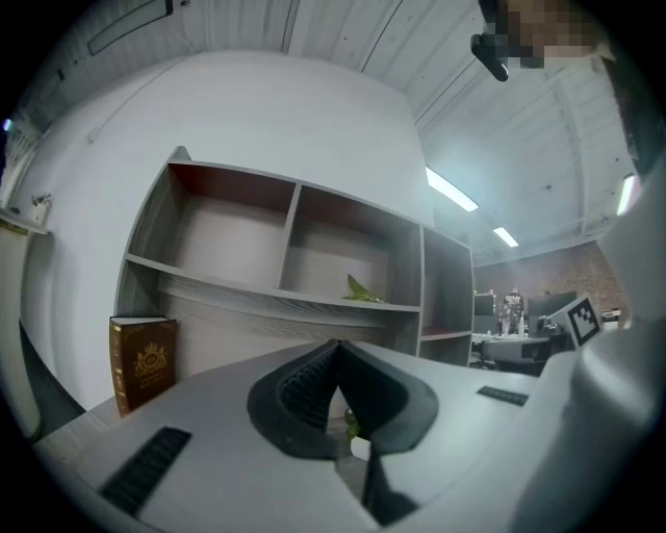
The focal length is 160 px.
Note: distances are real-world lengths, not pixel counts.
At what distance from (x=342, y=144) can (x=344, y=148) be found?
24 millimetres

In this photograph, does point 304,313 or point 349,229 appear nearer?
point 304,313

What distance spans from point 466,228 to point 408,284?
11.978 feet

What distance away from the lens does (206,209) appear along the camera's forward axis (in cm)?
32.7

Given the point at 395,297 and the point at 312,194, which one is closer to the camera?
the point at 312,194

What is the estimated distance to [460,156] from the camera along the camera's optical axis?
1464 mm

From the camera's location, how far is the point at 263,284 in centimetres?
34.9

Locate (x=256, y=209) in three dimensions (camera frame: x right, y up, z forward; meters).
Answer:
(-0.205, 0.145, 0.370)

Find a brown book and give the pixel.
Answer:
(144, 358)

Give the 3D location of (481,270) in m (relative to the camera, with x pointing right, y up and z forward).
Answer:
(3.848, -0.116, 3.275)

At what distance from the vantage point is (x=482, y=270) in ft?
10.662

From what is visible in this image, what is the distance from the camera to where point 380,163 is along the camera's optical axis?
55.8 centimetres

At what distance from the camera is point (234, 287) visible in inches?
8.49

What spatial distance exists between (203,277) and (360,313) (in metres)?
0.349

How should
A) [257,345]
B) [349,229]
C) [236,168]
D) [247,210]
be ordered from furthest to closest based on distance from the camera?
[349,229], [247,210], [257,345], [236,168]

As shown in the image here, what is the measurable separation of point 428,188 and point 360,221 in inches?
20.02

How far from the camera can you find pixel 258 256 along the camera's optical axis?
0.356m

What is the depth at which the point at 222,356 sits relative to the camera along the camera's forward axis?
0.939 ft
